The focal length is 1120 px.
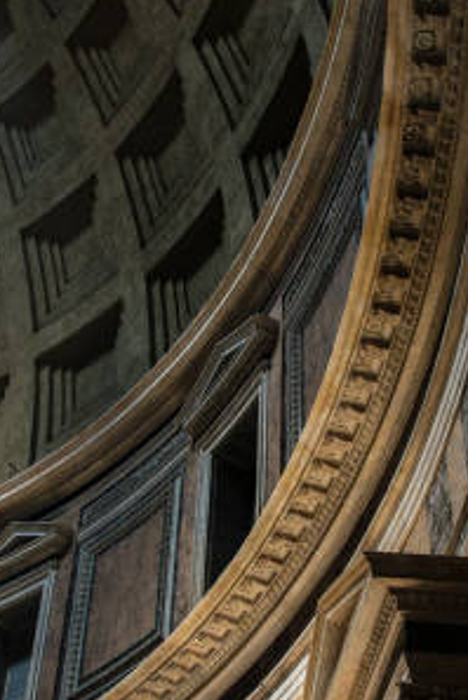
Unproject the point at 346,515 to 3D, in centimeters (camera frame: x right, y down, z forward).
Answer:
(101, 148, 990)

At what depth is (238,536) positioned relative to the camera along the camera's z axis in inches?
521

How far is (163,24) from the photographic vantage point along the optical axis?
18659 millimetres

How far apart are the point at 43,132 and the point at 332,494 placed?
41.8ft

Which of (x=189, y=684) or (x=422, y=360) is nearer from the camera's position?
(x=422, y=360)

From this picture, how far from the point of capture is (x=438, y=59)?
25.1 ft

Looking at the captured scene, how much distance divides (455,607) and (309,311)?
693 cm

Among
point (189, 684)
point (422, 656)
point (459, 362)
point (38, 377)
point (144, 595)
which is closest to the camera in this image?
point (422, 656)

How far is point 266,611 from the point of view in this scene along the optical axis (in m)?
10.8

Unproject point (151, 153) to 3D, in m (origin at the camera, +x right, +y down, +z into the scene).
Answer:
(-1.34, -3.20, 18.99)

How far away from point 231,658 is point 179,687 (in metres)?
0.82

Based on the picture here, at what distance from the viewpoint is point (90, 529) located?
15.6 metres

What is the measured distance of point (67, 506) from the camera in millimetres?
16465

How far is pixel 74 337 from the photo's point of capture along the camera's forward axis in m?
18.5

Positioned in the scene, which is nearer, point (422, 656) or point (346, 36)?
point (422, 656)

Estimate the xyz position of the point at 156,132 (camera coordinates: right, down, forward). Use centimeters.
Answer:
(-124, -350, 1878)

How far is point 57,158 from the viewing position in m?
20.4

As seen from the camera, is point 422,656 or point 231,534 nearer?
point 422,656

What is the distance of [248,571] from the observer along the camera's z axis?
10.7 m

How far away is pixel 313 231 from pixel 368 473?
413cm

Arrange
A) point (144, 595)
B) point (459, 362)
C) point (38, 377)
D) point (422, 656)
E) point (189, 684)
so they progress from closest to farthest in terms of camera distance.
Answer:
point (422, 656), point (459, 362), point (189, 684), point (144, 595), point (38, 377)

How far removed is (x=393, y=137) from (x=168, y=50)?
11.1 meters

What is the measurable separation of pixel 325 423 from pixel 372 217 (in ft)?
6.66
